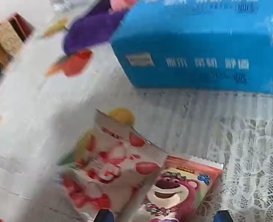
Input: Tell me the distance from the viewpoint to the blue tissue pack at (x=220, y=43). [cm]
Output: 15 centimeters
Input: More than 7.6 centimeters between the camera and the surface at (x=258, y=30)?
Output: yep
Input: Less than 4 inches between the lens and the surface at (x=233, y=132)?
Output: nope
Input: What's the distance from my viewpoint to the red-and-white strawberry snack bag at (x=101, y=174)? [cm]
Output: 15 centimeters
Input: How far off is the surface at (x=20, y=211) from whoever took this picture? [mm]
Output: 193 millimeters
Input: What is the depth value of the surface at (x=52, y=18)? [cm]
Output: 51 centimeters
